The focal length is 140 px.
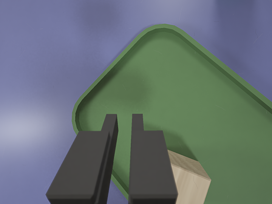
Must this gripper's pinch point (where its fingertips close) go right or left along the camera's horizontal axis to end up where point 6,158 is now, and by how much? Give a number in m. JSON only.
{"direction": "left", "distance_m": 0.198}

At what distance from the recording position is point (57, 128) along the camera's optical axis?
0.206 meters

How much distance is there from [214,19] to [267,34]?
0.200 feet

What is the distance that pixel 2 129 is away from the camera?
22.7 centimetres

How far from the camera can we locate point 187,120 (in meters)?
0.166

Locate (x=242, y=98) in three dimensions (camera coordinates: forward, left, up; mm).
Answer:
(156, -120, 4)

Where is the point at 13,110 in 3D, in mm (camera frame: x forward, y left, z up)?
(225, 200, -13)

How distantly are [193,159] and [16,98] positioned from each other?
0.279 metres

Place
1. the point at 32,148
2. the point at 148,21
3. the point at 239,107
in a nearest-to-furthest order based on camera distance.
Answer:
the point at 239,107 < the point at 148,21 < the point at 32,148

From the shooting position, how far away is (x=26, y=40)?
23.0cm

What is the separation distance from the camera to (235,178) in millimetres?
152

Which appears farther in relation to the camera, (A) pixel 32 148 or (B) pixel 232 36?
(A) pixel 32 148

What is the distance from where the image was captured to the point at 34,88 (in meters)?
0.220

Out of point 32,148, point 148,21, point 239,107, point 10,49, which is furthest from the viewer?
point 10,49

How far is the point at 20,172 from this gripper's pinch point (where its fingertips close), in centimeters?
21.6

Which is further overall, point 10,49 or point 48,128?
point 10,49

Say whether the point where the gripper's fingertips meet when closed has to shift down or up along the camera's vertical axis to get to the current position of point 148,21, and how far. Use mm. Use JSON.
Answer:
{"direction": "up", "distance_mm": 127}

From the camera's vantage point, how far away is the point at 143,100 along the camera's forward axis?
0.587 ft

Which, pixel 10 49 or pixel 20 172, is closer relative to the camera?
pixel 20 172

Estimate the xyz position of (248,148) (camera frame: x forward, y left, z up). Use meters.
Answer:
(0.151, -0.124, -0.051)

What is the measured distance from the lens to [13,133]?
0.726 feet

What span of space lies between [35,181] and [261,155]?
29.8 centimetres

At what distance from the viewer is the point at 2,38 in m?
0.242

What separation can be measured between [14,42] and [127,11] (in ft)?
0.659

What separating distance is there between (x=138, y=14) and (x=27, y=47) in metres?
0.190

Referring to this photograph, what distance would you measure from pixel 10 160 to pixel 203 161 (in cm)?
28.4

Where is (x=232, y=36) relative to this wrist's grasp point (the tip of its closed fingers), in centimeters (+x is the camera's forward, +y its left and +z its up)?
(5.1, -12.5, 9.5)
